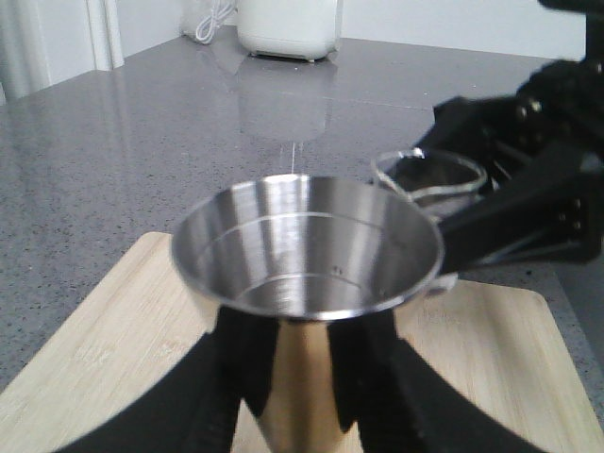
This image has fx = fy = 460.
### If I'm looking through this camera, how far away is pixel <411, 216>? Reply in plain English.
Pixel <411, 216> lies at roughly 90 mm from the camera.

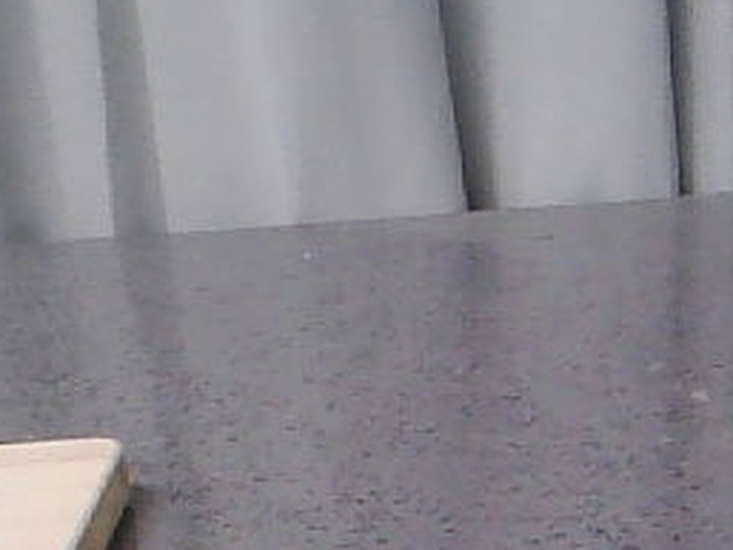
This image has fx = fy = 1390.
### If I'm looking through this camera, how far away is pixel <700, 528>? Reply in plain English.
Pixel <700, 528> lies at roughly 362 mm from the camera.

